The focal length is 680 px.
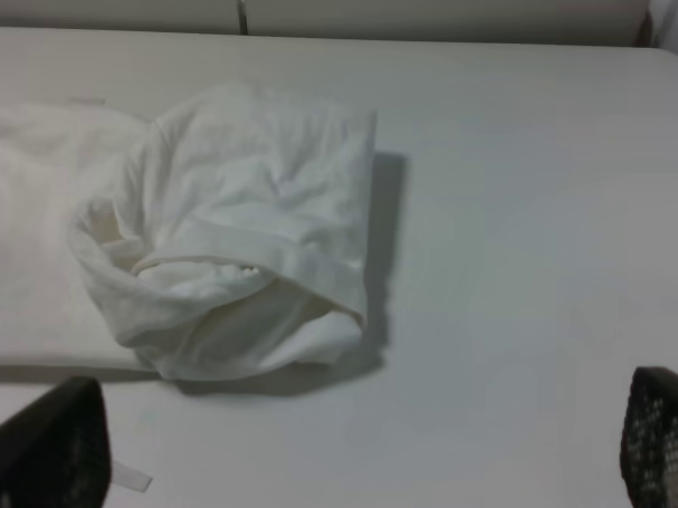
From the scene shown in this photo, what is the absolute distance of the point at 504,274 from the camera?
47.7 cm

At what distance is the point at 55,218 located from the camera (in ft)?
1.633

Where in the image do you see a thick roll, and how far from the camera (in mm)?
[241, 261], 391 mm

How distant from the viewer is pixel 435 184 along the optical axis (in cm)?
53.5

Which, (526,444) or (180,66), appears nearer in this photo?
(526,444)

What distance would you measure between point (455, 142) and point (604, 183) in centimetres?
12.2

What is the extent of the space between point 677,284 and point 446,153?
0.198 meters

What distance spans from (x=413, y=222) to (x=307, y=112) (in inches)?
4.52

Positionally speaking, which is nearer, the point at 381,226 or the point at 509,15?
the point at 381,226

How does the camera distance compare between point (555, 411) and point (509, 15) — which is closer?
point (555, 411)

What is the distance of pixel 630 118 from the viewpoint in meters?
0.594

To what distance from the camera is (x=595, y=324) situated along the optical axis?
0.451 metres

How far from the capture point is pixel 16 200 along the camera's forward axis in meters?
0.509

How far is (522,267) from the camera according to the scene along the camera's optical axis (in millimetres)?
482

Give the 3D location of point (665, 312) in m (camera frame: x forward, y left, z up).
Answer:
(0.458, -0.218, -0.039)

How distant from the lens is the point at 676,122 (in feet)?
1.943

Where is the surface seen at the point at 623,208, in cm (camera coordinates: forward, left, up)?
(52.2, -21.8, 3.5)

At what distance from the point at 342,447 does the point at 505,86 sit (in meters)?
0.379
